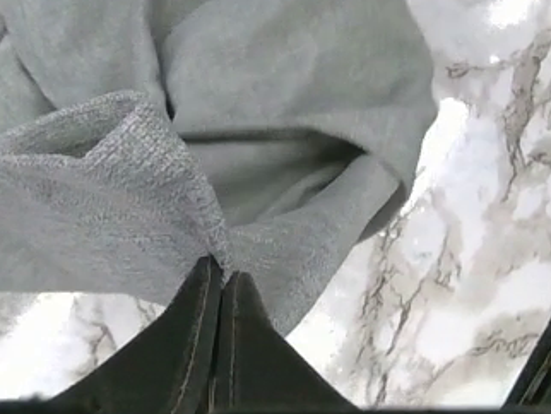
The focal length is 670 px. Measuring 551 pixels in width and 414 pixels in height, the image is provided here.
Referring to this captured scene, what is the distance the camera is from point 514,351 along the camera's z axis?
1.301 feet

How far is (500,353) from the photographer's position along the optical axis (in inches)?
15.56

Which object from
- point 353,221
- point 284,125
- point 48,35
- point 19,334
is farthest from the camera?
point 19,334

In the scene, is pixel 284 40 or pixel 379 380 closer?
pixel 284 40

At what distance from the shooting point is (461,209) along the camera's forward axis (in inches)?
15.43

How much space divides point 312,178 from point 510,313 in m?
0.170

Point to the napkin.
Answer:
(117,127)

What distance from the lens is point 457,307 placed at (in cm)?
39.2

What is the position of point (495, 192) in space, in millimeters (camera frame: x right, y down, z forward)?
(128, -9, 394)

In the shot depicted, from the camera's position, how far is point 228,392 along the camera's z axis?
3.22 inches

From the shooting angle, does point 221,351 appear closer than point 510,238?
Yes

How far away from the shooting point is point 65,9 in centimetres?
33.3

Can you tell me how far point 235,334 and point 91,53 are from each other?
0.266 m

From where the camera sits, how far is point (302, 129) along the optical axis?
287mm

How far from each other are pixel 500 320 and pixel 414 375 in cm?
6.0

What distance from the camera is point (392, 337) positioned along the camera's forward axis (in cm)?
38.7

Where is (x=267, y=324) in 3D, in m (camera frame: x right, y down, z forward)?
(-0.001, 0.019, 0.108)

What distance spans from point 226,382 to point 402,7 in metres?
0.263
